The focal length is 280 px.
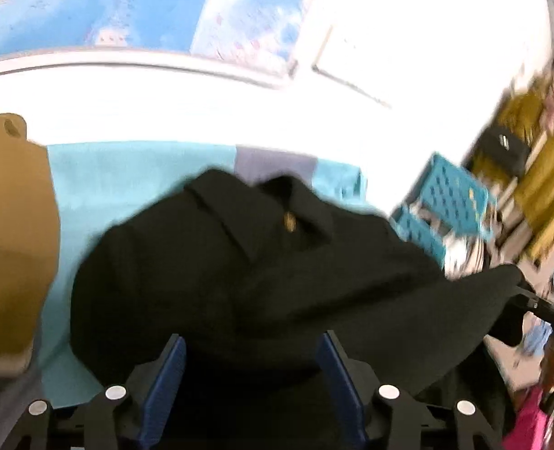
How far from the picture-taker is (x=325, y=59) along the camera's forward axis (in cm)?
35.7

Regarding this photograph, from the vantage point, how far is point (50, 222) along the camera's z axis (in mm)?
142

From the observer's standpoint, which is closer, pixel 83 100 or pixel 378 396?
pixel 378 396

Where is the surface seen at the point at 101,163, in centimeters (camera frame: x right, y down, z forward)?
(-19.4, -7.7, 26.7)

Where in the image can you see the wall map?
(68, 0)

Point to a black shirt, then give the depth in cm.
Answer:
(232, 273), 21.5 cm

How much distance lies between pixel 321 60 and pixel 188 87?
19.7 centimetres

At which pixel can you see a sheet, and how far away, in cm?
[123, 173], 28.8 cm

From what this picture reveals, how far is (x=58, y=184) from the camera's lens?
0.779ft

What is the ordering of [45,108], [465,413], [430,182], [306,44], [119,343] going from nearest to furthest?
[465,413] → [119,343] → [45,108] → [306,44] → [430,182]

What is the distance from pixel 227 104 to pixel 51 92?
0.215 metres

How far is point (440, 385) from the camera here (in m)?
0.232

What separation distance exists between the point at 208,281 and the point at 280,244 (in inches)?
3.89

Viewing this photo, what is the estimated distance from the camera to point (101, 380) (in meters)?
0.127

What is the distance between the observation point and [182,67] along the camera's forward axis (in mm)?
268

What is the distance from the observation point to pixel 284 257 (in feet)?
0.803

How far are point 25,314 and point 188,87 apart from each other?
0.939 ft

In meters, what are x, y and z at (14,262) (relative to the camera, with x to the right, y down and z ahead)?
(-0.136, 0.013, 0.097)

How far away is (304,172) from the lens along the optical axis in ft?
1.558

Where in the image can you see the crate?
[455,200]

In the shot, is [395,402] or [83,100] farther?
[83,100]
